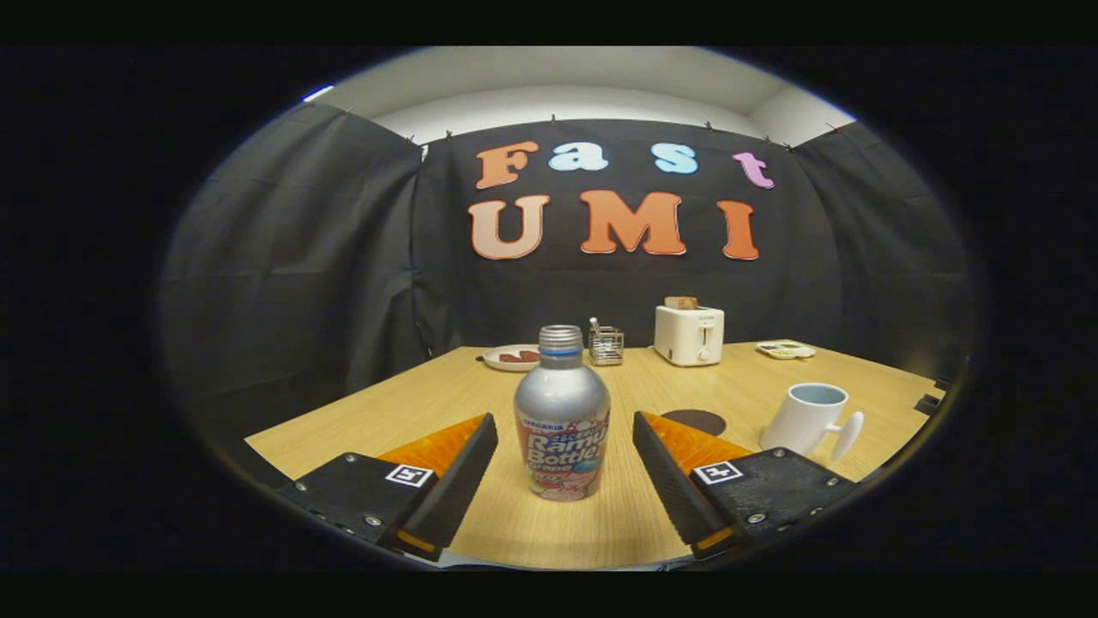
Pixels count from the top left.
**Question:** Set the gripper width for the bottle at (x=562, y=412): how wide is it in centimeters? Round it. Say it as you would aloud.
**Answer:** Seven centimetres.

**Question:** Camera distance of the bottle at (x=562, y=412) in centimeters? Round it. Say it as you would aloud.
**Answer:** Eighteen centimetres.

